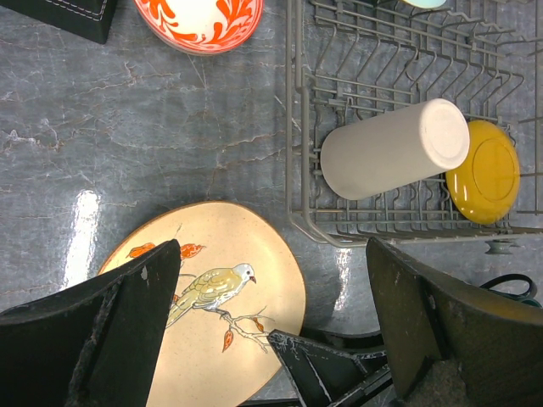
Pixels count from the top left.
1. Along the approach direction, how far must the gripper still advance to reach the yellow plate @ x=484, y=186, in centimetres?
22.9
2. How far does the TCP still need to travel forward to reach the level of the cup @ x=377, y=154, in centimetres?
14.7
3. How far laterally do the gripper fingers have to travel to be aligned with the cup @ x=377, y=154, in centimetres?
right 9.5
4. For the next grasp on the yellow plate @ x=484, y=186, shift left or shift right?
right
